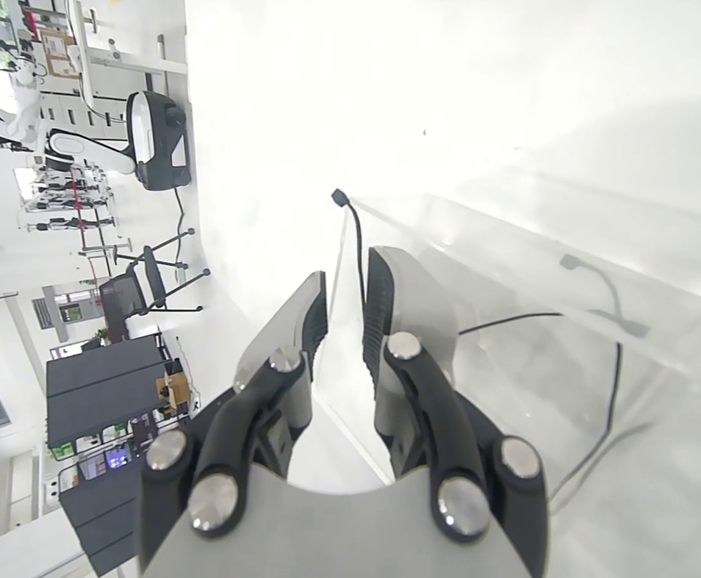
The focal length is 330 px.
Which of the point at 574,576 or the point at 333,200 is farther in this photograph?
the point at 333,200

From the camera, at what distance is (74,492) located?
3.856 meters

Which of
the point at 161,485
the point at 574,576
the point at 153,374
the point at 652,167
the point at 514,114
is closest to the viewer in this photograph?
the point at 161,485

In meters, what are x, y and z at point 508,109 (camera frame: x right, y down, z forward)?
(0.051, -0.058, 0.104)

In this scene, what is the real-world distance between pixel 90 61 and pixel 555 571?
2659 mm

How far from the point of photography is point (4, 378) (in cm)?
456.3

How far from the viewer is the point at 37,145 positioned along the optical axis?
2.070m

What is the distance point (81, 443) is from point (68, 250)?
2.754 metres

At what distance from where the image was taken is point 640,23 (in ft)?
0.254

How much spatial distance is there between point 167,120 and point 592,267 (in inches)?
112.25

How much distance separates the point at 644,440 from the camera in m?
0.098

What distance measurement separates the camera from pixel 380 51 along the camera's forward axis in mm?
136

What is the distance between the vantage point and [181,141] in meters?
2.420

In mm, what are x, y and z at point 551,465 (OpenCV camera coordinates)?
(70, 61, 121)

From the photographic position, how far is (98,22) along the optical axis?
3.371 m

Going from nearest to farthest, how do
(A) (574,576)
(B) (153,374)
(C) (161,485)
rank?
(C) (161,485)
(A) (574,576)
(B) (153,374)

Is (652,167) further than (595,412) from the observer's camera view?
No

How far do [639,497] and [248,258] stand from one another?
0.276 metres

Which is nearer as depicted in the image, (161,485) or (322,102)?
(161,485)

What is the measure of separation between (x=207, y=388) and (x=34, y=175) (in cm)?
387.0

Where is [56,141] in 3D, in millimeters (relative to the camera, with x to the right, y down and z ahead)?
(-2012, -1014, 2118)

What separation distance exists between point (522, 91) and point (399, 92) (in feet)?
0.170

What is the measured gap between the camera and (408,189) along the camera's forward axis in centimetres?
14.1
